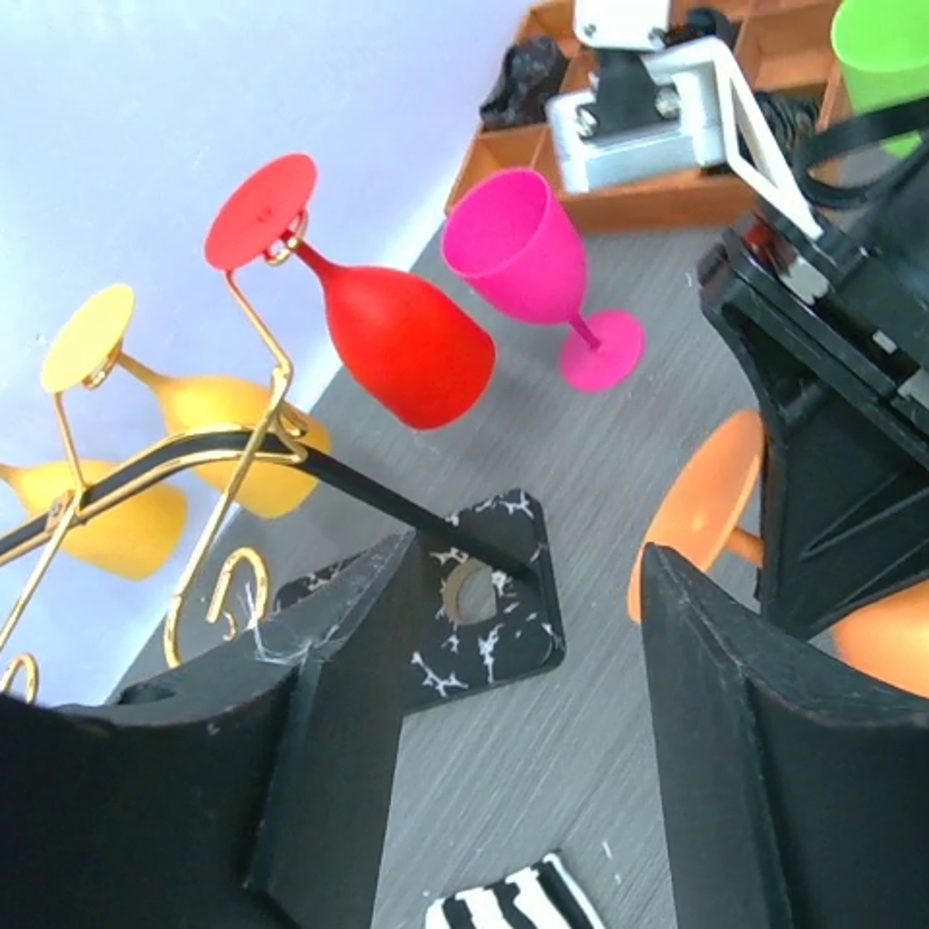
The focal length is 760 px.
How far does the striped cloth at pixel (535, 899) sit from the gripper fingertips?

roughly 0.385m

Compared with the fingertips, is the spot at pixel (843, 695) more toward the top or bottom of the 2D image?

bottom

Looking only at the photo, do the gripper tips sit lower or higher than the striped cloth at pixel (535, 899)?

higher

